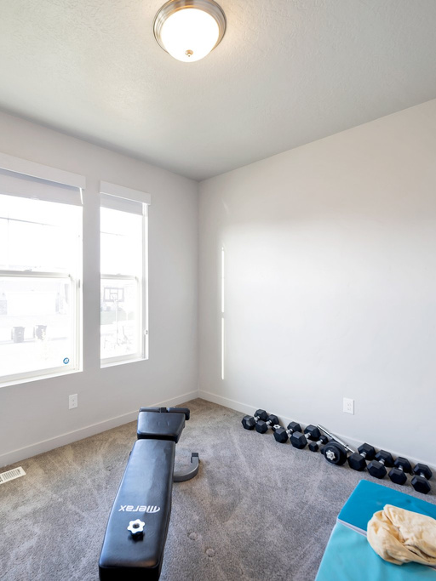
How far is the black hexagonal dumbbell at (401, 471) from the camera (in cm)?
239.5
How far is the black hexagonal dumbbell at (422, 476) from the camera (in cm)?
227.9
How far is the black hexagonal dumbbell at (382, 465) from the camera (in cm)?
243.6
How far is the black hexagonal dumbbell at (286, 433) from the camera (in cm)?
298.8
